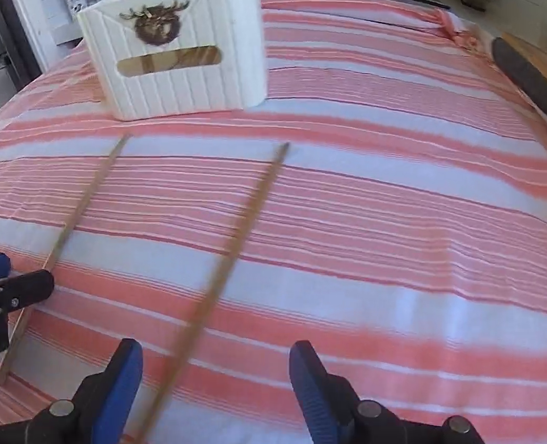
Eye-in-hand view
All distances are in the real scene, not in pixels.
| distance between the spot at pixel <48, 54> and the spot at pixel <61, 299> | 85 centimetres. |
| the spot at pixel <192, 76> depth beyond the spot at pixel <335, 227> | 7 centimetres. |
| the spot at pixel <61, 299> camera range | 15 centimetres. |
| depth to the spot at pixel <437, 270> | 17 centimetres. |
